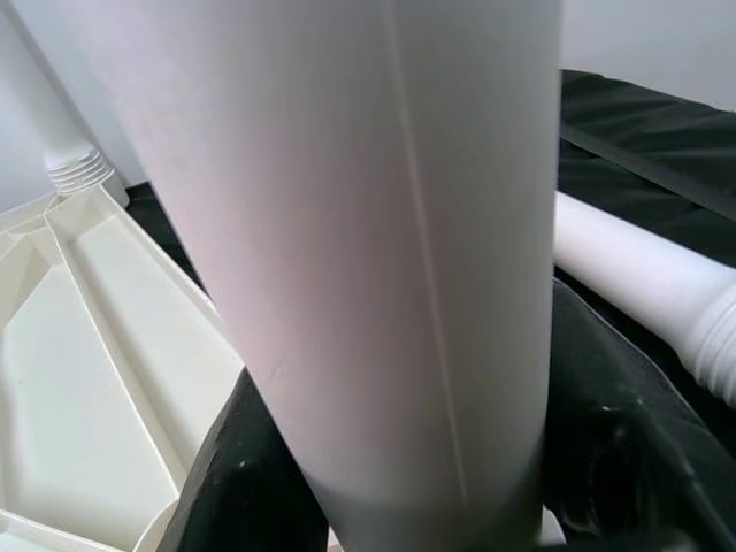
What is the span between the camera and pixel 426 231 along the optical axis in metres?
0.05

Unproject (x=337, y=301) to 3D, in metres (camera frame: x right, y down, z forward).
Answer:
(-0.003, 0.003, 0.049)

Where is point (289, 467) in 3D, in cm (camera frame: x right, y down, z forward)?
(-1.0, 2.5, 6.0)

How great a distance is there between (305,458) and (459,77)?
4.6cm

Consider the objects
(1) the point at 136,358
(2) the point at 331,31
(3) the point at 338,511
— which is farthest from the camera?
(1) the point at 136,358

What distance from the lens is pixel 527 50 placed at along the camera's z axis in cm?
4.3

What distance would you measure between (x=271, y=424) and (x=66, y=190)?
17.71 inches

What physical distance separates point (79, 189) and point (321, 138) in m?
0.46

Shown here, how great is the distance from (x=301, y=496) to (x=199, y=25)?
0.181 ft

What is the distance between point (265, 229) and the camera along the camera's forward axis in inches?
1.84

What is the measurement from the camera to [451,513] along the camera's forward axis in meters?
0.06

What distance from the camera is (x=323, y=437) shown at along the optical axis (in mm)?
54

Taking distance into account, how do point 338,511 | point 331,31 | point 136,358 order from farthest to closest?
point 136,358, point 338,511, point 331,31

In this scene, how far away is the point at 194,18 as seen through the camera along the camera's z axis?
0.122 feet

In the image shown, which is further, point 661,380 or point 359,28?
point 661,380

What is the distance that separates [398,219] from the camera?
0.04m

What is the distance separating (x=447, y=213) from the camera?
0.154 ft

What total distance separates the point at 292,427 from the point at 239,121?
3.5 centimetres

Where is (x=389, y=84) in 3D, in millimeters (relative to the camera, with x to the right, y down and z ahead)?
(2, -16, 40)

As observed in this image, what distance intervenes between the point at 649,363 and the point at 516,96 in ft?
0.14

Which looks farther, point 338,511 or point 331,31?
point 338,511

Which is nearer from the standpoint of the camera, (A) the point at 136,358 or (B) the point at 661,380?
(B) the point at 661,380

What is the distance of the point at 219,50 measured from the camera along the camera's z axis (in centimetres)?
3.8
